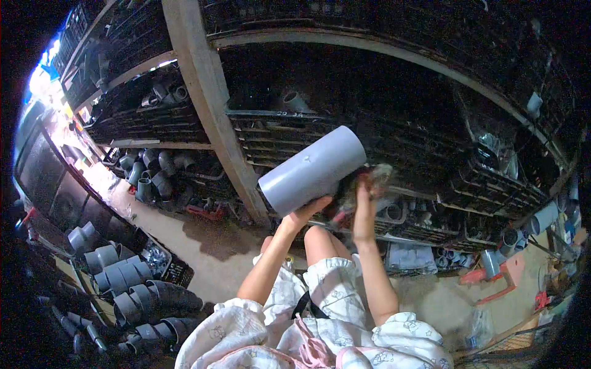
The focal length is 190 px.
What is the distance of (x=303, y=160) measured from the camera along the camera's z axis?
0.247 meters

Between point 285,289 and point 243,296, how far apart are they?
0.702 feet

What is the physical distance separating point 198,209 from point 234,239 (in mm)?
312

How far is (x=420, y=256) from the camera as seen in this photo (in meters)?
0.789

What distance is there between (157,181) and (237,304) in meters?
0.685

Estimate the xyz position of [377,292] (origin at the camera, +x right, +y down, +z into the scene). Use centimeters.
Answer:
(13.8, 20.5, 29.8)

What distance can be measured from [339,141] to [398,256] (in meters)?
0.817

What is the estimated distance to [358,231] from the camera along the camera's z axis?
0.942 ft

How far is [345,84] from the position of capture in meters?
0.429

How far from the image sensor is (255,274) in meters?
0.310

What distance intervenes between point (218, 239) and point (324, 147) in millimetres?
1127

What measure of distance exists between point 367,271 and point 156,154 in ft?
2.893

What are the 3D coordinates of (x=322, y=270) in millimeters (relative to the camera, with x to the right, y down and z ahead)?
(49, 242, 491)

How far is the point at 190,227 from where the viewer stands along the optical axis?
1.136 m

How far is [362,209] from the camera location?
28.1cm

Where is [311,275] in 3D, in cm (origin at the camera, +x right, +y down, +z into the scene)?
(2.0, 26.6, 51.0)

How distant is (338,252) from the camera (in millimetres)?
582

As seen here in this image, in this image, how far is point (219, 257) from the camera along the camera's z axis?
3.651 ft
